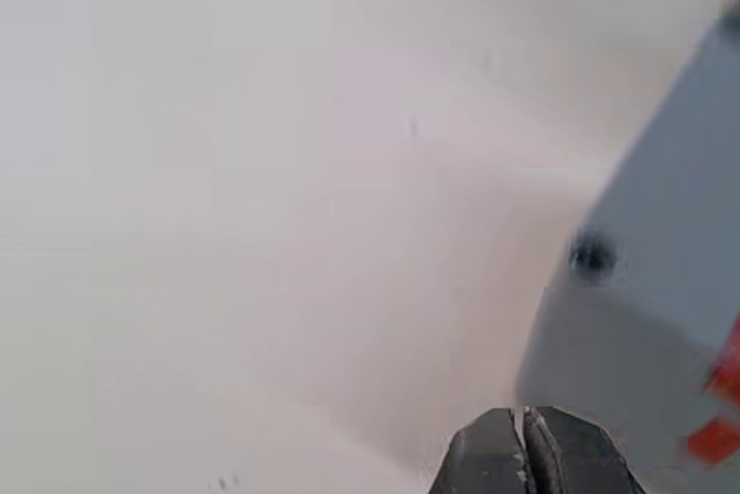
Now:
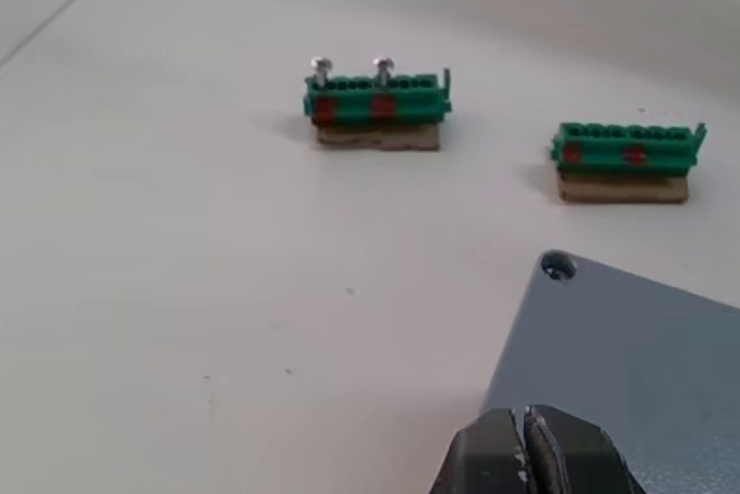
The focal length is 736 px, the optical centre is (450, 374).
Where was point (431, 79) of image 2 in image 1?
out of view
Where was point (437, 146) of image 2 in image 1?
out of view
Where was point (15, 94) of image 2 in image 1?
out of view
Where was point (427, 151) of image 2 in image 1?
out of view
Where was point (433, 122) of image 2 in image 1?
out of view
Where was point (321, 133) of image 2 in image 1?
out of view
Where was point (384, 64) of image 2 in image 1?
out of view
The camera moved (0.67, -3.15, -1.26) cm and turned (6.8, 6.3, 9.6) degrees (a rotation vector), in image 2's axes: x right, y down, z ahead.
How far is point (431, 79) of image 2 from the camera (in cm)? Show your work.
Match in image 1: out of view, so can't triangulate
Depth by eye ≈ 24.4 cm
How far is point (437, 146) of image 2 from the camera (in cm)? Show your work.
Match in image 1: out of view, so can't triangulate
Depth by eye ≈ 25.1 cm
